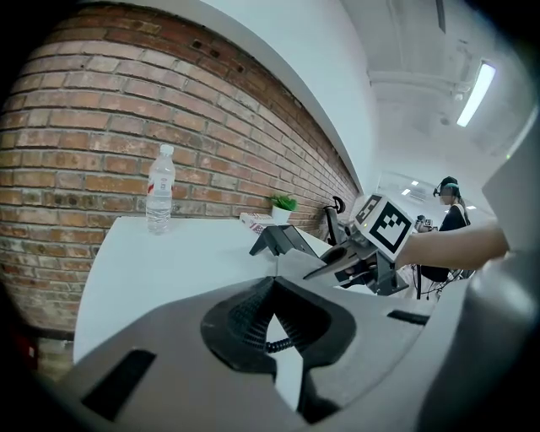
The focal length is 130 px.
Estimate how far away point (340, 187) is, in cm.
152.3
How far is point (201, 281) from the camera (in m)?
0.21
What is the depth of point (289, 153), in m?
0.69
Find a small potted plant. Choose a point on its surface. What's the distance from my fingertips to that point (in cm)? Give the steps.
Where the fingertips would meet: at (280, 273), depth ≈ 11.0 cm
Small potted plant: at (283, 204), depth ≈ 65.2 cm
Ahead = object depth - fingertip depth = 65.2 - 11.0 = 54.2 cm
Right of the fingertips ≈ 5.6 cm
Down from the fingertips ≈ -10.7 cm
Straight-line distance = √(ahead² + right² + down²) = √(54.2² + 5.6² + (-10.7)²) = 55.5 cm
